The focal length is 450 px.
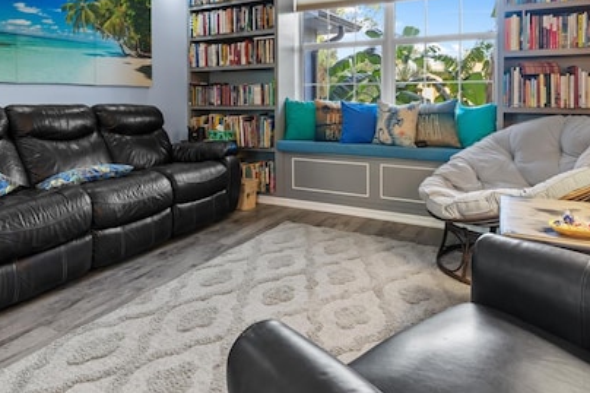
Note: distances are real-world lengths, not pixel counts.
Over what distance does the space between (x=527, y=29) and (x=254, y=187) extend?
2.53 meters

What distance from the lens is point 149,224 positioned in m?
2.91

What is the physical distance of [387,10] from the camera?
4103 mm

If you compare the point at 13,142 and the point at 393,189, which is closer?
the point at 13,142

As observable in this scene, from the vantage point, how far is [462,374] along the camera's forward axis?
91 cm

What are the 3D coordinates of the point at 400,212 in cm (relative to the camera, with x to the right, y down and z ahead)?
(88, 13, 377)

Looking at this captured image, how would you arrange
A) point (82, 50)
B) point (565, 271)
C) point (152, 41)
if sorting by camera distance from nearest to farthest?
point (565, 271) < point (82, 50) < point (152, 41)

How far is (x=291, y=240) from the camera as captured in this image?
3.24 meters

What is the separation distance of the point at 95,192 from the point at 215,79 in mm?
2614

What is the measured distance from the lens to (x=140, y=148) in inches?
145

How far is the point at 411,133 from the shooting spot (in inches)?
147

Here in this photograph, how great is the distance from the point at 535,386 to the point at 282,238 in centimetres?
245

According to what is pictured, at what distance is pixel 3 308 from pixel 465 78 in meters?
3.66

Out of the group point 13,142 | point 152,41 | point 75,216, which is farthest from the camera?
point 152,41

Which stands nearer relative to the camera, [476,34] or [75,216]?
[75,216]

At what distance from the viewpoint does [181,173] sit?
322cm

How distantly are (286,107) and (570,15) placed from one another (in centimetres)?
236

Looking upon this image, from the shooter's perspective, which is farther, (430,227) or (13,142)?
(430,227)

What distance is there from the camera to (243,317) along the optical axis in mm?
2092

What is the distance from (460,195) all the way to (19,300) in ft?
7.70

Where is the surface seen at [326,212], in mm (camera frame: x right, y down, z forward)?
(283, 137, 4108)

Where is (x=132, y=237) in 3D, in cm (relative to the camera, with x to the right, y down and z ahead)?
(-100, 25, 278)

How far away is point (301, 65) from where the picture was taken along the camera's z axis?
4548 mm
